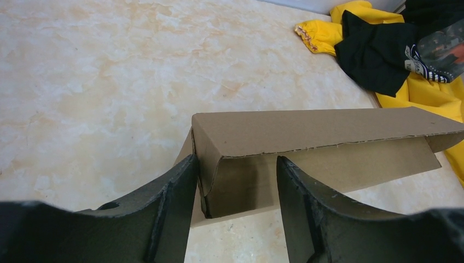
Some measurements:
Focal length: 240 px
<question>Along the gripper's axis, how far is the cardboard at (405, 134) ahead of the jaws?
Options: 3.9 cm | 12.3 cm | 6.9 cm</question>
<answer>3.9 cm</answer>
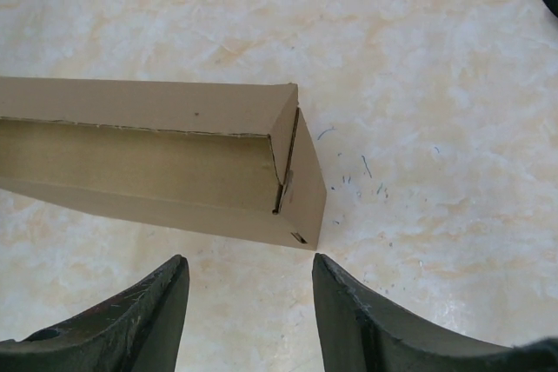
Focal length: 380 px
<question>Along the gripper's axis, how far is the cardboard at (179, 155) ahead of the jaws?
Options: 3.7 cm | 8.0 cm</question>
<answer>8.0 cm</answer>
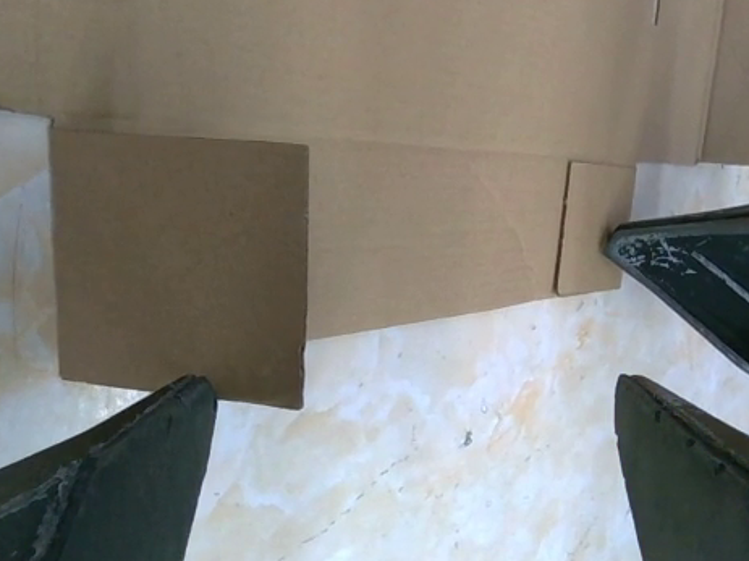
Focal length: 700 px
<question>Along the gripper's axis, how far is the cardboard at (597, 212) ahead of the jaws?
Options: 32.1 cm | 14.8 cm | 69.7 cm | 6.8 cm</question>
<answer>14.8 cm</answer>
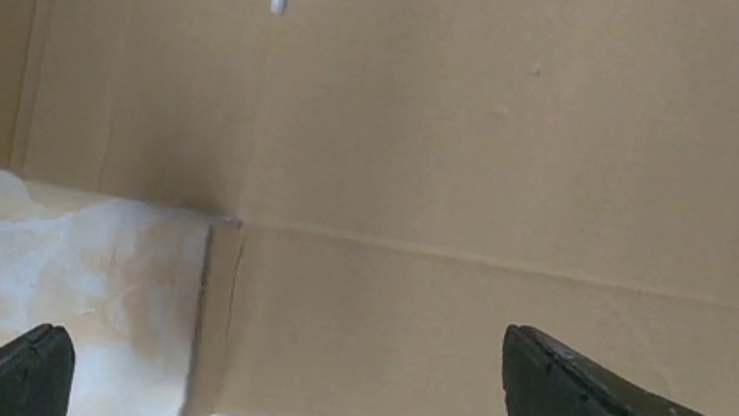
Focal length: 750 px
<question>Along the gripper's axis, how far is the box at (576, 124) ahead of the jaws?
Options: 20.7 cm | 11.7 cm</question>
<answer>11.7 cm</answer>
